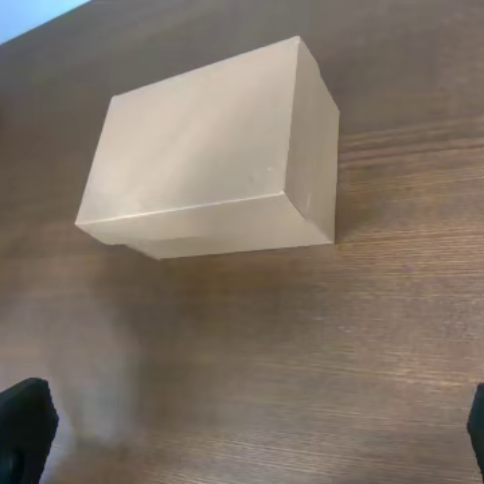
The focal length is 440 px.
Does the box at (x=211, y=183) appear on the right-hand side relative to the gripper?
no

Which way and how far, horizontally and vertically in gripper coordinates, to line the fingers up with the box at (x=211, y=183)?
left by 3.8 cm, down by 2.1 cm

